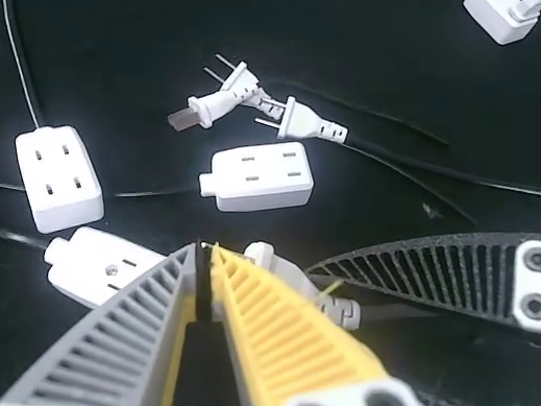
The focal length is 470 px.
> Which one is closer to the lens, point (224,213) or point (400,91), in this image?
point (224,213)
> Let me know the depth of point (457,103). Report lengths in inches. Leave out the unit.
12.2
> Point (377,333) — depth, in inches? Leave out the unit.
8.9
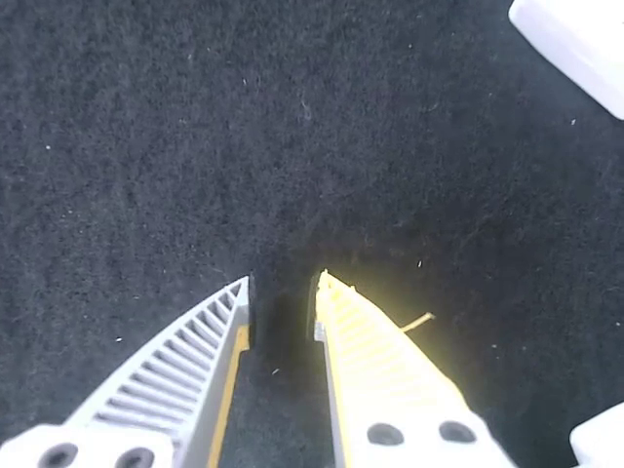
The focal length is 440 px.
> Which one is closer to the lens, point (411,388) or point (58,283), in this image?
point (411,388)
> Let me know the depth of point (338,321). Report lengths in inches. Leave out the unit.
4.1
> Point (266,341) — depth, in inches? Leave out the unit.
5.1
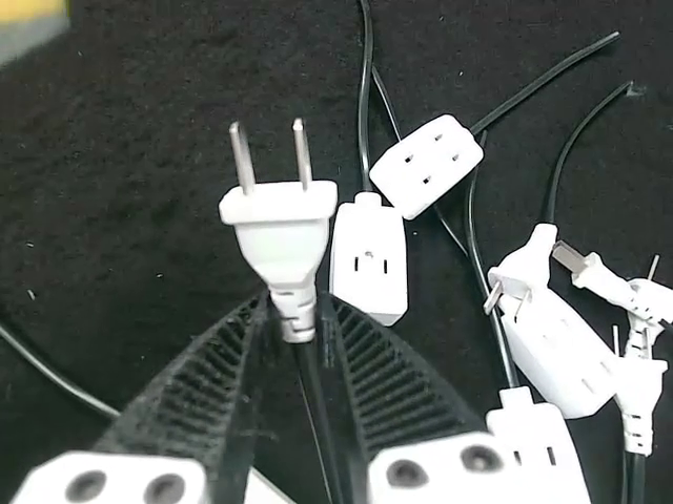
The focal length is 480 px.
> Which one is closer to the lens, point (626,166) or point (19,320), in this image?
point (19,320)
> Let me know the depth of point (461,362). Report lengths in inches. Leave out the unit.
8.1
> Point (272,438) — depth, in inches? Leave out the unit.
7.3
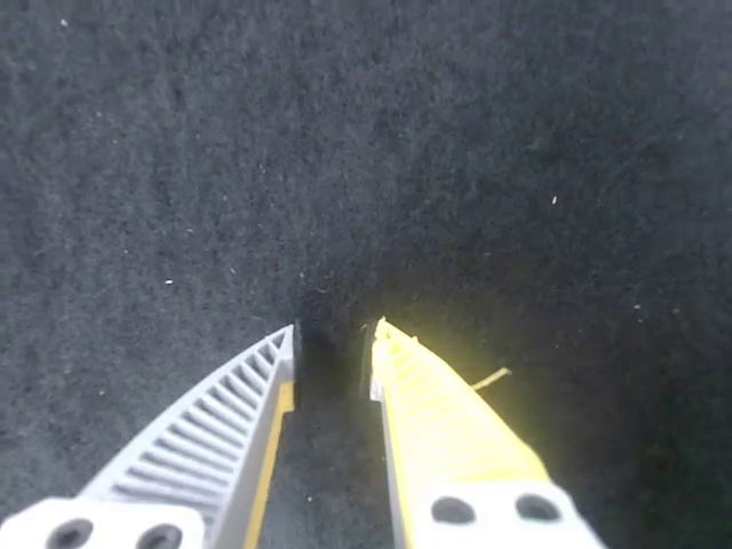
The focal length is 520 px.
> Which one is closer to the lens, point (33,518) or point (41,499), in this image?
point (33,518)
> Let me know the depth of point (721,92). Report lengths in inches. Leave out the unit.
4.5
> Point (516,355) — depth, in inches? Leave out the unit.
4.8
